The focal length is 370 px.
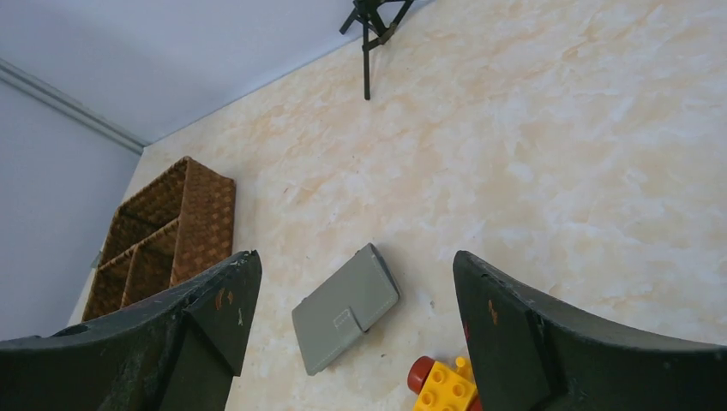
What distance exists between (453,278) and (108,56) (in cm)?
72.2

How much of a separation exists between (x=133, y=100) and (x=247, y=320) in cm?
80.5

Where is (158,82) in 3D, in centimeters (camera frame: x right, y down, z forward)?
(-39.4, -24.1, 70.5)

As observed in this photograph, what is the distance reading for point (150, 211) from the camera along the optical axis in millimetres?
591

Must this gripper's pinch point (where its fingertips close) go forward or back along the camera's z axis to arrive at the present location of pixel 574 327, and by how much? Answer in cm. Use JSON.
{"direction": "back", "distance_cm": 7.4}

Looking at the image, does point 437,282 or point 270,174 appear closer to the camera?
point 437,282

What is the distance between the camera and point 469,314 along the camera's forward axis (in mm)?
128

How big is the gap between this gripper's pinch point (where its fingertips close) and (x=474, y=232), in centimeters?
19.1

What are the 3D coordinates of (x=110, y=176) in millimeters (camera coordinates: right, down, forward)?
(-578, -71, 837)

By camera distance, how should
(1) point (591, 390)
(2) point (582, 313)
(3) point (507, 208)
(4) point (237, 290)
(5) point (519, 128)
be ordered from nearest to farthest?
(1) point (591, 390), (2) point (582, 313), (4) point (237, 290), (3) point (507, 208), (5) point (519, 128)

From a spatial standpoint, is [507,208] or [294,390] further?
[294,390]

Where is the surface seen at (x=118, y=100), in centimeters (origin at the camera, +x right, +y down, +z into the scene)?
(-51.0, -22.4, 76.4)

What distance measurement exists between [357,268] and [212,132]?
49.3 cm

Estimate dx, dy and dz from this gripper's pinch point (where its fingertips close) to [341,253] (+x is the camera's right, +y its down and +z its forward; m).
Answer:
(-0.019, 0.026, 0.235)

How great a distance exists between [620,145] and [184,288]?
308 millimetres

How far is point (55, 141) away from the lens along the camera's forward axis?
30.03 inches

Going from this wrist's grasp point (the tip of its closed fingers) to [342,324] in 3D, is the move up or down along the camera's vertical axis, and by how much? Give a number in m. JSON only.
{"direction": "down", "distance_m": 0.077}

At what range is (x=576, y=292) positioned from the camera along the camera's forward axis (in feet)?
0.826

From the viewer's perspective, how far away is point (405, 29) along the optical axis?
495mm

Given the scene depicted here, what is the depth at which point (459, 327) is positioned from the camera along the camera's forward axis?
285 mm

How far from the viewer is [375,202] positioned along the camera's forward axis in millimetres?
390

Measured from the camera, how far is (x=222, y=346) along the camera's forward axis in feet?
0.359

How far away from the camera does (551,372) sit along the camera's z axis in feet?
0.239

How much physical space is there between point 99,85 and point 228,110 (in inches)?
11.02

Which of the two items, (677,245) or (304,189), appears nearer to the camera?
(677,245)

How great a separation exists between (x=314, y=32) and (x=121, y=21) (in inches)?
12.41

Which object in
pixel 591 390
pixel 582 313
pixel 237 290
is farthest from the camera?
pixel 237 290
